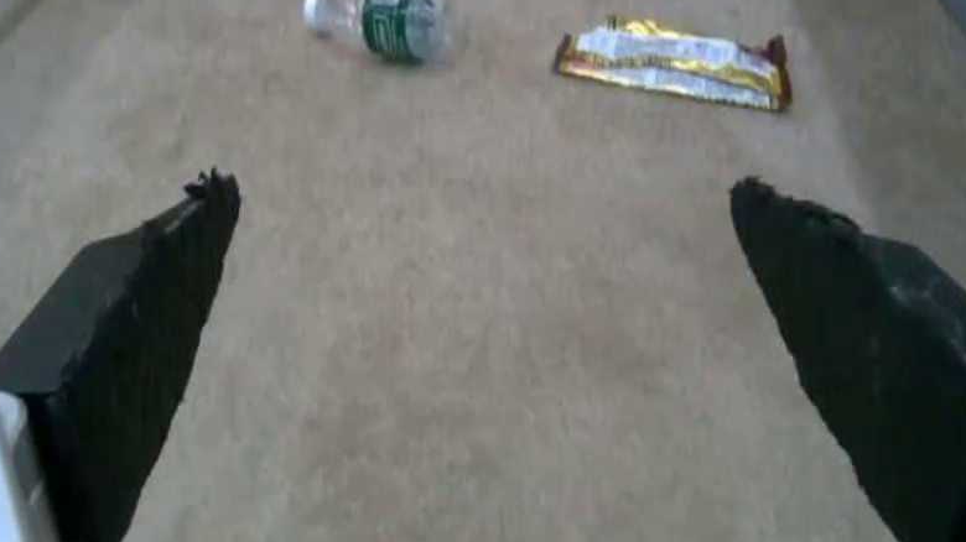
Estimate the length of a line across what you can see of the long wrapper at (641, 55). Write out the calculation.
Actual span ~ 20.0 cm
Opposite edges: (560, 45), (787, 75)
Span in the image = sqrt((787 - 560)**2 + (75 - 45)**2) = 229 px
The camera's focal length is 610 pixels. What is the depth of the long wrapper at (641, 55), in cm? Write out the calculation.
Distance = focal length * actual span / span in the image = 610 * 20.0 / 229 = 53.3 cm
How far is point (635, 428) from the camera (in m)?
0.362
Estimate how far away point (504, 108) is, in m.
0.558
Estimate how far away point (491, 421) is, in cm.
37.7
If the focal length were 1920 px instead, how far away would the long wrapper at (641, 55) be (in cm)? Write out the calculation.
Distance = focal length * actual span / span in the image = 1920 * 20.0 / 229 = 167.7 cm
